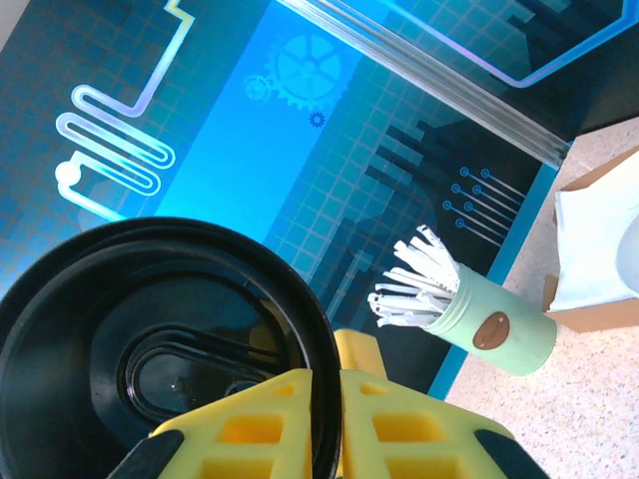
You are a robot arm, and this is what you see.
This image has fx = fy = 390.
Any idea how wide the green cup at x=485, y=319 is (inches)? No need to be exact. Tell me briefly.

4 inches or so.

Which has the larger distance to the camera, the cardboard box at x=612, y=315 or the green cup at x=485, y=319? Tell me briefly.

The green cup is deeper.

